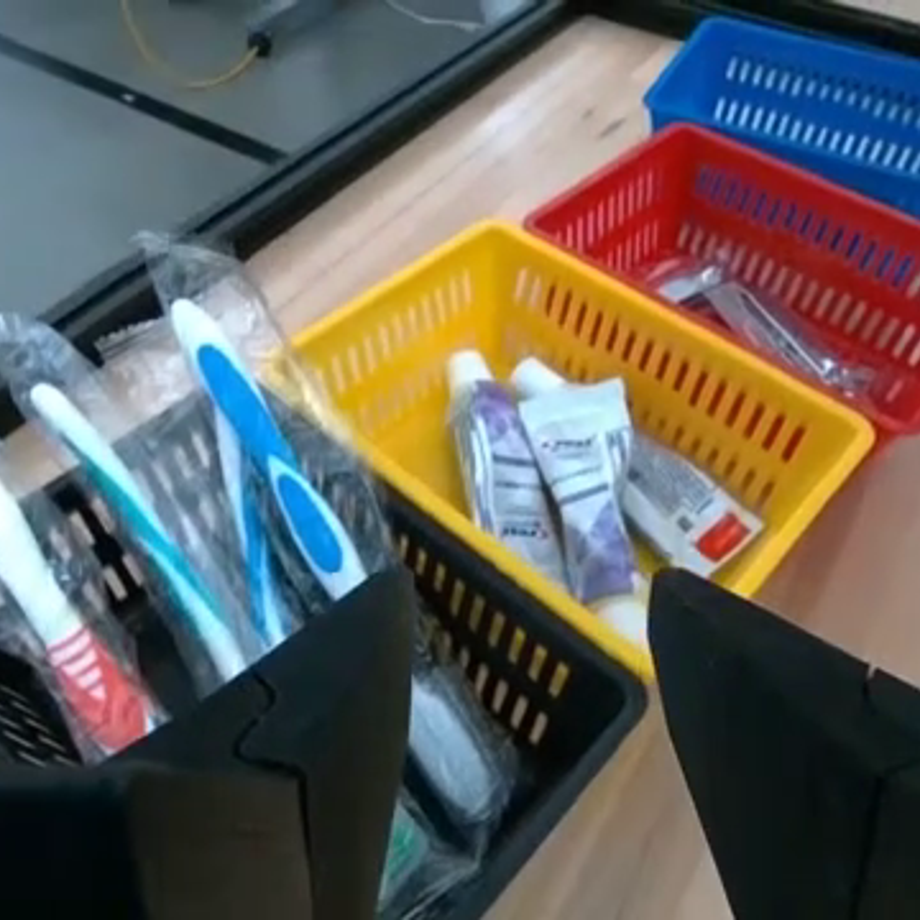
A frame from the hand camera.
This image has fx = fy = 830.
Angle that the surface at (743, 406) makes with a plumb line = 9°
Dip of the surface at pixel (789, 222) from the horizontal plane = 81°
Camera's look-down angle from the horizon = 50°
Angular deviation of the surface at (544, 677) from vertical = 12°
